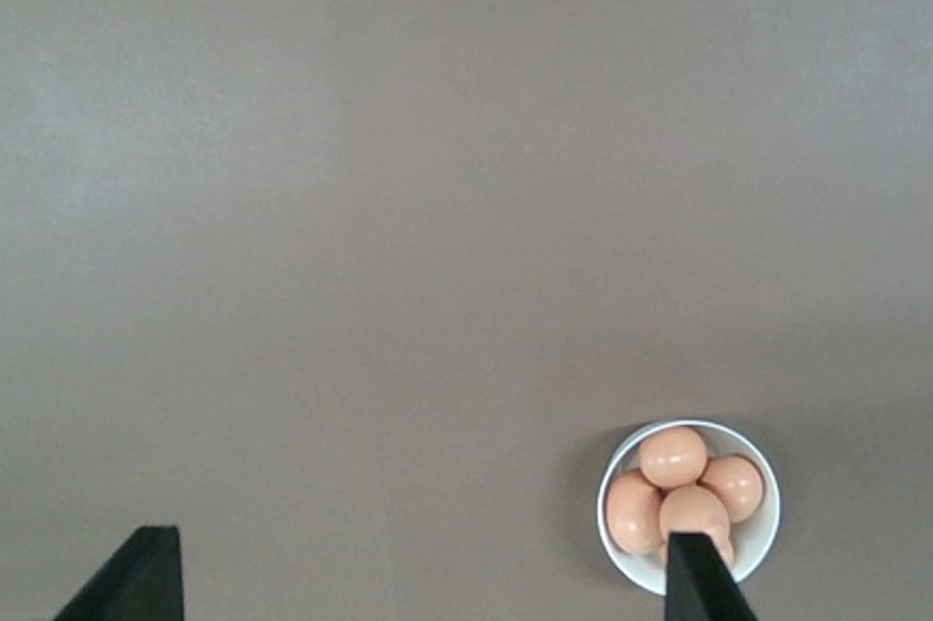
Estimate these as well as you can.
How wide is the egg at pixel <673, 457> where the fingers would close on it?
~4.4 cm.
camera to the white bowl at pixel <752, 534> distance pls
~53.7 cm.
